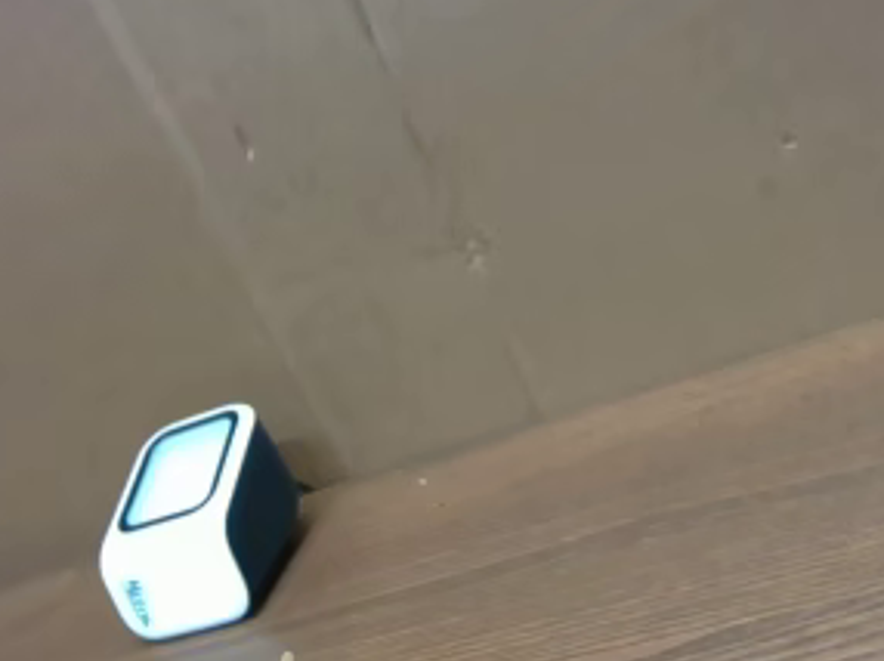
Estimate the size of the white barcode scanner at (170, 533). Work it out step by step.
True size ≈ 12.0 cm
Edge pixels: (100, 557), (294, 493)
Size in pixels = sqrt((294 - 100)^2 + (557 - 493)^2) = 204 px
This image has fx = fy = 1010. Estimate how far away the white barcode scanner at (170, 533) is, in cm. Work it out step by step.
Depth = focal length * true size / size in pixels = 1010 * 12.0 / 204 = 59.4 cm
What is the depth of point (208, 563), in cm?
55.9
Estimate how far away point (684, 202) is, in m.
0.576
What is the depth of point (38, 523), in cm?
76.7
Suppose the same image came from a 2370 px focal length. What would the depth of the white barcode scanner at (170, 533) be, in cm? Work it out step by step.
Depth = focal length * true size / size in pixels = 2370 * 12.0 / 204 = 139.4 cm
